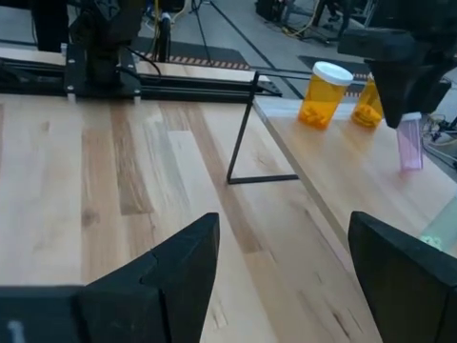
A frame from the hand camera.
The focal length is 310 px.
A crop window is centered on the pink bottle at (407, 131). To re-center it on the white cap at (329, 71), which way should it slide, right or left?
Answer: left
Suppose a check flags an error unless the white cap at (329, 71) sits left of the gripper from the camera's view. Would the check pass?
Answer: no
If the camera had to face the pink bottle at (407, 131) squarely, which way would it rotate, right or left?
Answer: right
